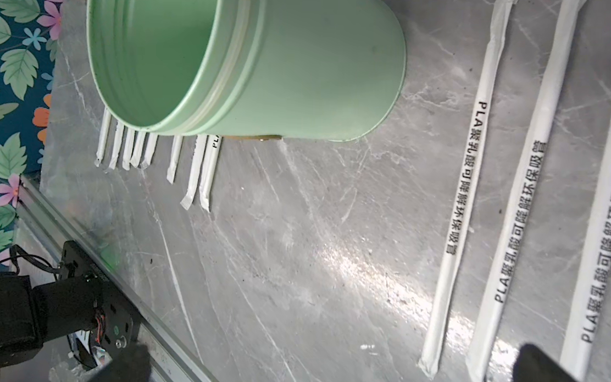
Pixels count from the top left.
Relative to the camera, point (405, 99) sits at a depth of 9.7 inches.
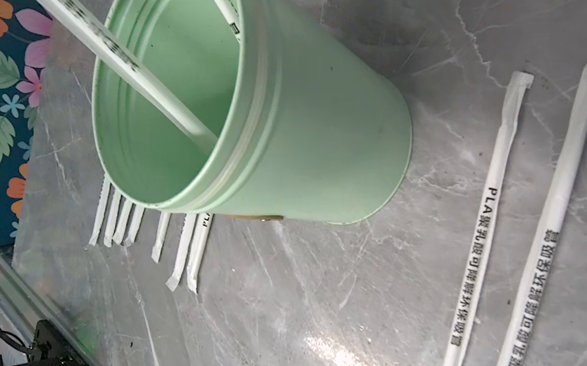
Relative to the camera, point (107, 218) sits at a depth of 18.8 inches.
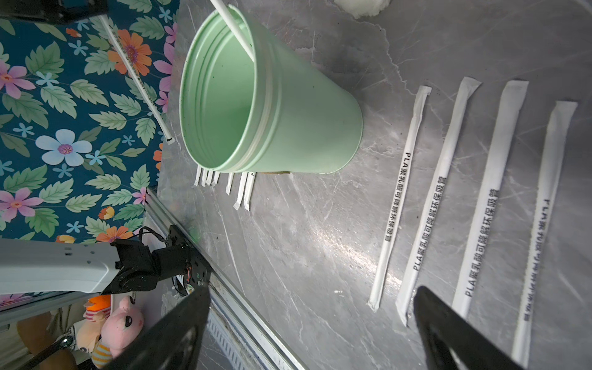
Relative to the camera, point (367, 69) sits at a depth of 9.5 inches.
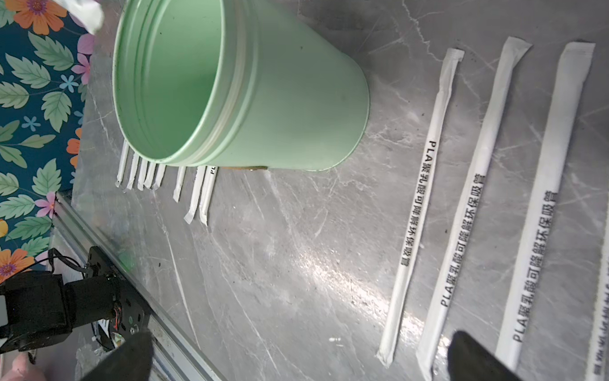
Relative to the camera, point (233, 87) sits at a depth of 5.2 inches.
